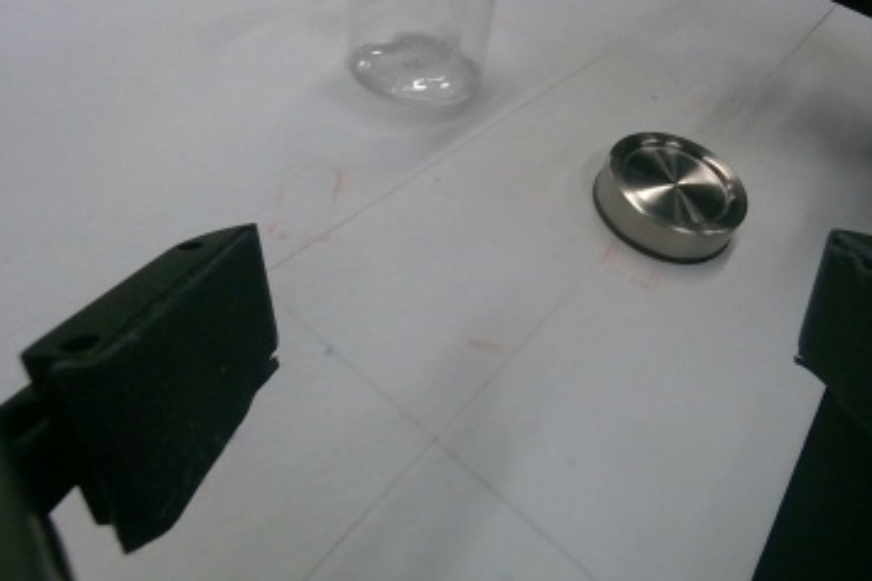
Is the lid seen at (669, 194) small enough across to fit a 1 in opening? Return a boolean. false
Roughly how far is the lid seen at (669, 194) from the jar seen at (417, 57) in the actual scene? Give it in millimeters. 146 mm
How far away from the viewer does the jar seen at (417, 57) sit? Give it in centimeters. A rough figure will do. 27 cm
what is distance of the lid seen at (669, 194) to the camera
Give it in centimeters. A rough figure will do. 25 cm
